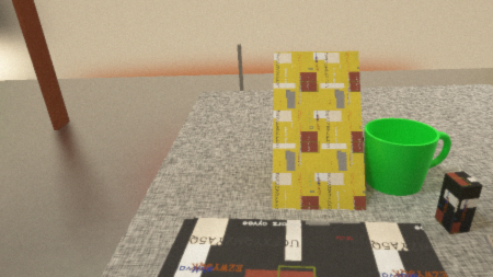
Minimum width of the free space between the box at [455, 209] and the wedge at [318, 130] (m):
0.077
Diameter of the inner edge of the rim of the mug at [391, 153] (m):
0.086
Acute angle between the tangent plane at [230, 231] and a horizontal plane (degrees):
0
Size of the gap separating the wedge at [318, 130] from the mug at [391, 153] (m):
0.005
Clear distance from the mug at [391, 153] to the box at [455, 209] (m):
0.042
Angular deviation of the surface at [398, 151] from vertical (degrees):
4
